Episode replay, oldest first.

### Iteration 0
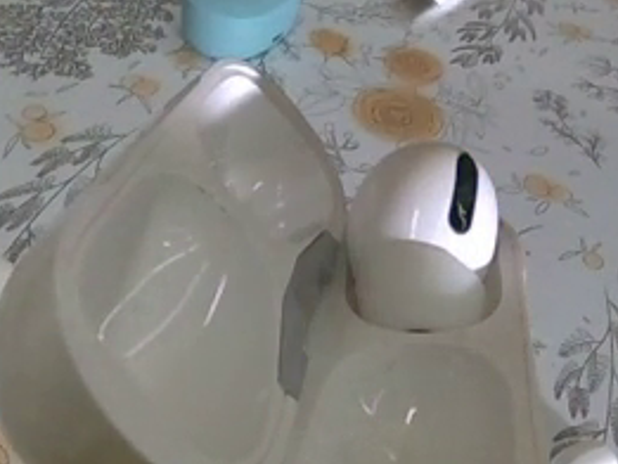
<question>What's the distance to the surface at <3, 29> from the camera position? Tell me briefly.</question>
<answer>Looks like 15.2 inches.</answer>
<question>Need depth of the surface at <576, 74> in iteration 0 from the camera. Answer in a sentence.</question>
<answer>I'd estimate 17.0 inches.</answer>
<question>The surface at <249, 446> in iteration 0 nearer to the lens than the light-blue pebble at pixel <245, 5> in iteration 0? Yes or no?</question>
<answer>Yes</answer>

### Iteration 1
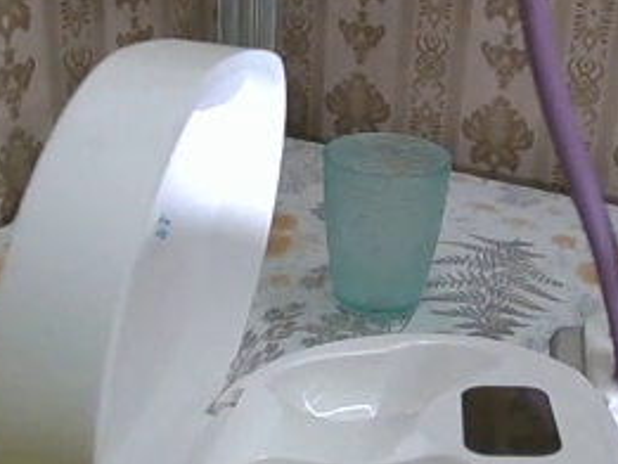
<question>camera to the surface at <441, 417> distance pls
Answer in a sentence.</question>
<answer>The surface at <441, 417> sits about 3.1 inches away.</answer>
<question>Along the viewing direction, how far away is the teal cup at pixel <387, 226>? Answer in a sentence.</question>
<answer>The depth is 20.9 inches.</answer>

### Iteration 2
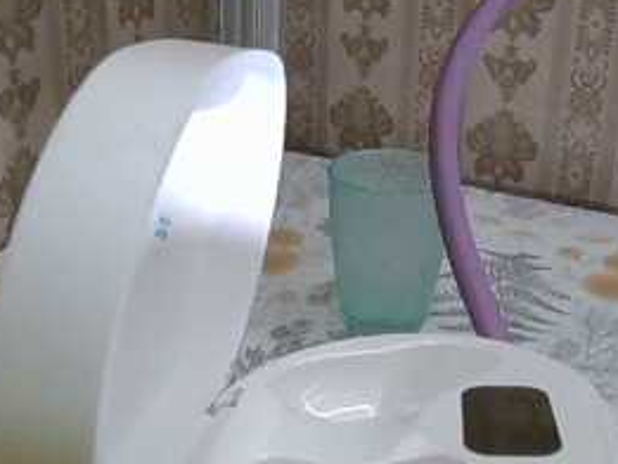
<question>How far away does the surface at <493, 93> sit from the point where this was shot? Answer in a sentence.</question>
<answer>The camera is 32.2 inches from the surface at <493, 93>.</answer>
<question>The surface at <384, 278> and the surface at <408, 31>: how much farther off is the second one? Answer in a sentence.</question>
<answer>Depth difference is 11.4 inches.</answer>
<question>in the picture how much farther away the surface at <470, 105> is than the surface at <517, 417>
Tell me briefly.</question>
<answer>Just about 29.7 inches.</answer>

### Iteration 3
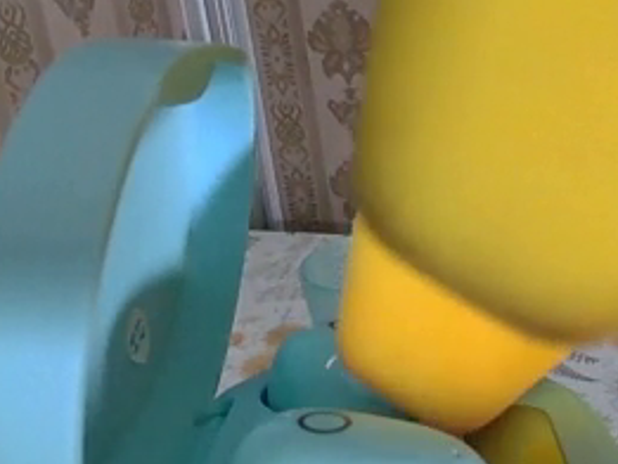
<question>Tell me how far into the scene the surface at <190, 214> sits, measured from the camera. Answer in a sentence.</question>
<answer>That's 3.5 inches.</answer>
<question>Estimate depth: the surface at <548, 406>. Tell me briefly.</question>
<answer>3.4 inches or so.</answer>
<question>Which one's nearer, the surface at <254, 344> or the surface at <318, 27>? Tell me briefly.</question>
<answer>The surface at <254, 344>.</answer>
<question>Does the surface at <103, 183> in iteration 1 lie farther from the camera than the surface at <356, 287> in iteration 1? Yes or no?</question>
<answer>No</answer>
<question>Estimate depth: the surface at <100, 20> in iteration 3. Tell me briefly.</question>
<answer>Depth: 28.9 inches.</answer>
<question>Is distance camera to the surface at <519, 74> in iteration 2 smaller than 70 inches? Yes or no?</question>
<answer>Yes</answer>
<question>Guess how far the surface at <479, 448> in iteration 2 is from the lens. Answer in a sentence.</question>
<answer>I'd say 2.9 inches.</answer>
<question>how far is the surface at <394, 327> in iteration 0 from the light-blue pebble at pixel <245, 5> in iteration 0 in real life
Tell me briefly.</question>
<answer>Best guess: 12.6 inches.</answer>
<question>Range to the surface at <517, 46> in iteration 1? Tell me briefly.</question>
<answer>31.2 inches, roughly.</answer>
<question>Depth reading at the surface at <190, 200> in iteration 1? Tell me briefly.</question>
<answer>About 3.7 inches from the camera.</answer>
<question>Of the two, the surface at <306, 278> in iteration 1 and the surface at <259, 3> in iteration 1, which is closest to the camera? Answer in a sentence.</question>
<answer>The surface at <306, 278> in iteration 1 is nearer.</answer>
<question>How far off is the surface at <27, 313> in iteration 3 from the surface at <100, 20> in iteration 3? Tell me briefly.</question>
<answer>Around 28.3 inches, point to point.</answer>
